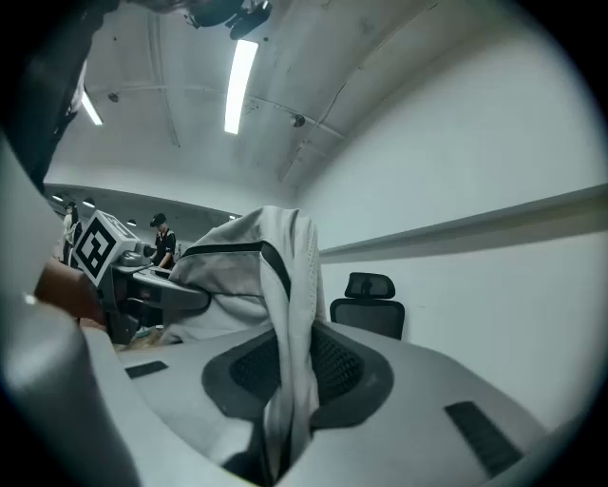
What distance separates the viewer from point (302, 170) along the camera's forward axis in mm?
2430

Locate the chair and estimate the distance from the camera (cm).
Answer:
(368, 305), 81.9 cm

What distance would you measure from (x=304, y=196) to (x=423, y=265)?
213.2cm

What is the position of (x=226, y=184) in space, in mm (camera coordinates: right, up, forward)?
(-1321, 1021, 2162)

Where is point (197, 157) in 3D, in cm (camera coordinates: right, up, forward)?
(-179.5, 145.3, 185.4)

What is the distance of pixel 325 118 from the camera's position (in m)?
1.368

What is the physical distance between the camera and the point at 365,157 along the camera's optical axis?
119.5 centimetres

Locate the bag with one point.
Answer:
(285, 323)

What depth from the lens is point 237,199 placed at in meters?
2.272

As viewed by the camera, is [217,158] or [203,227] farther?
[203,227]

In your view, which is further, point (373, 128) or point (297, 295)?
point (373, 128)

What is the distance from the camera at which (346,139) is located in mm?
1538

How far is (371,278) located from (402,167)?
803mm

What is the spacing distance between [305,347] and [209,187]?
8.677ft

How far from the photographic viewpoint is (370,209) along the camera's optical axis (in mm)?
1097

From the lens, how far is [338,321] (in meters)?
0.780

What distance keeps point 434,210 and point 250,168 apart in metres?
2.735

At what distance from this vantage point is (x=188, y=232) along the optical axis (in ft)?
8.271

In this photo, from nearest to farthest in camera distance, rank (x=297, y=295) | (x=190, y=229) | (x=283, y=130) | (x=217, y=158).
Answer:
(x=297, y=295)
(x=283, y=130)
(x=217, y=158)
(x=190, y=229)
